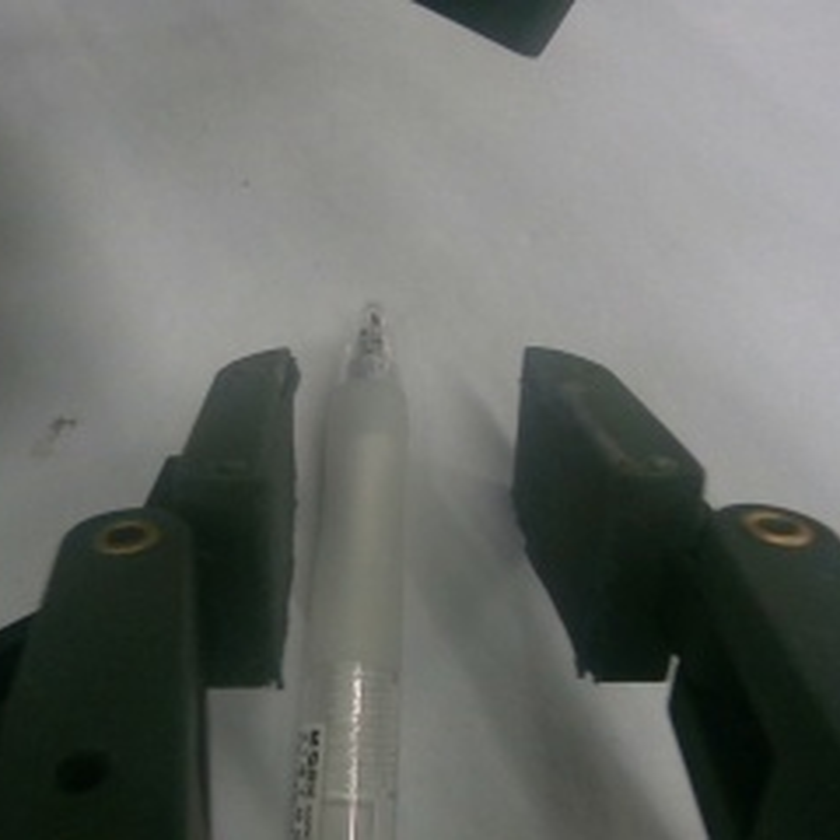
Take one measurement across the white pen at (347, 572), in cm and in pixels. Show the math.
True size ≈ 1.2 cm
Opposite edges: (312, 571), (400, 575)
Size in the image = √((400 − 312)² + (575 − 571)²) = 88 px
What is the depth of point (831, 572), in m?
0.06
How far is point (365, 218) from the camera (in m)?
0.13
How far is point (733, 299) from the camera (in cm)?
12.6
